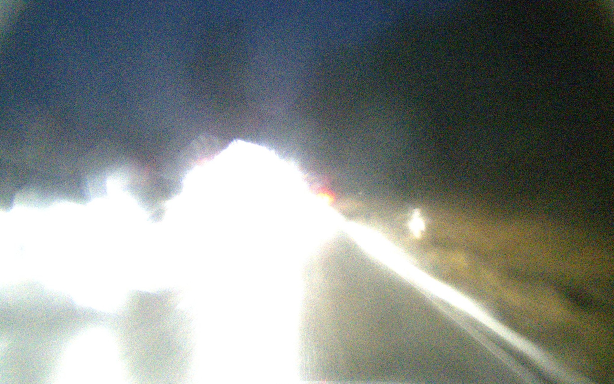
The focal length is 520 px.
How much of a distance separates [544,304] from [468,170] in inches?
652

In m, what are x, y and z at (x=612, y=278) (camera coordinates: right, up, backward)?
(3.79, -1.02, -6.44)

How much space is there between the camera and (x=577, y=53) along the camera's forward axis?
13414 millimetres

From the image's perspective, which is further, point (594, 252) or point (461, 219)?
point (461, 219)

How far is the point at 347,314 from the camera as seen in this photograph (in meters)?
6.55

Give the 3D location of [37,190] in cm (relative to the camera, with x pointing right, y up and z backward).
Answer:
(-390, 3, -761)

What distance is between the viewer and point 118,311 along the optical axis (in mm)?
6457

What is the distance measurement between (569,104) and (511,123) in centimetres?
1071

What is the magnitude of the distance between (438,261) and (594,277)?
10.4 ft

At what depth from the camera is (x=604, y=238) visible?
7.63m

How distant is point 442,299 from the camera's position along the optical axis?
7404 mm

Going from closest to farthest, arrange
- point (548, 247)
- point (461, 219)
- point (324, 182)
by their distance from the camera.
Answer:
point (548, 247) → point (461, 219) → point (324, 182)

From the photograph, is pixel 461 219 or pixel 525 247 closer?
pixel 525 247

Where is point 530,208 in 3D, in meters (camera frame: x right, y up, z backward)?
(4.74, -0.35, -11.02)

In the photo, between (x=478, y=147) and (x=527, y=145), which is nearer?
(x=527, y=145)

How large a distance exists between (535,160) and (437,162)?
795 cm

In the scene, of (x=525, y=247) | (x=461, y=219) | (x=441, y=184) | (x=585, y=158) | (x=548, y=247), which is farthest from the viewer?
(x=441, y=184)

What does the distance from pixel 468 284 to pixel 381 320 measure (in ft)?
6.22

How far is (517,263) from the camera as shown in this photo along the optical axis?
8.59m

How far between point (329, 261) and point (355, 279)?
7.12ft

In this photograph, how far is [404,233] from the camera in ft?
41.4

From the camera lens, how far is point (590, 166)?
1149cm

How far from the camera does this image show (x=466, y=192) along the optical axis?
18.2 m
